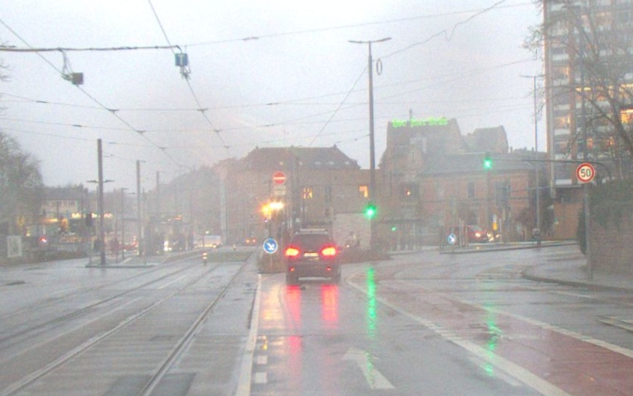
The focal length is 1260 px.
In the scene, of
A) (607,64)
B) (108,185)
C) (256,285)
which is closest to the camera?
(108,185)

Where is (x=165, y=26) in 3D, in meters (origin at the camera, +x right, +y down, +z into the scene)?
(-3.76, -4.05, 31.82)

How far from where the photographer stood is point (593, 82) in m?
40.5

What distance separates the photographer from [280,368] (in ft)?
195

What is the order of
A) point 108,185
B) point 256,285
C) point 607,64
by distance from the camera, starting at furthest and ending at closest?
point 256,285
point 607,64
point 108,185

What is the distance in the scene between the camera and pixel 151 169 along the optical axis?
3198 cm

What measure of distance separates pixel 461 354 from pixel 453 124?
85.5 ft

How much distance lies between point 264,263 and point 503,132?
674 inches

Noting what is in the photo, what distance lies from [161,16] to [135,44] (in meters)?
0.94

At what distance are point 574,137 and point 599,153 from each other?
3.13 feet

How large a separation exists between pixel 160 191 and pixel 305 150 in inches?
1101

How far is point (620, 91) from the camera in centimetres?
4670

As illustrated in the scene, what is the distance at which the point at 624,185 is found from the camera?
50.0 metres

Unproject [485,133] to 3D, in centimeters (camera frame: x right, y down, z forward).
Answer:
(554, -203, 4106)

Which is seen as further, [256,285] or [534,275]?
[256,285]

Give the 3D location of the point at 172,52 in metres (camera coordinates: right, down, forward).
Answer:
(-3.57, -3.44, 31.85)

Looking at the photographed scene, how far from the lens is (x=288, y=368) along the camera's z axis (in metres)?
59.4

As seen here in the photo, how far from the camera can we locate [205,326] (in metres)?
54.9

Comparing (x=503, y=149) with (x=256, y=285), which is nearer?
(x=503, y=149)

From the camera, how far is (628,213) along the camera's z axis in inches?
1733

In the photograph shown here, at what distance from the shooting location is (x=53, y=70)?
31474 mm

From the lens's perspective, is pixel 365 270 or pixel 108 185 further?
pixel 365 270

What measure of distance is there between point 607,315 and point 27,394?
99.5ft
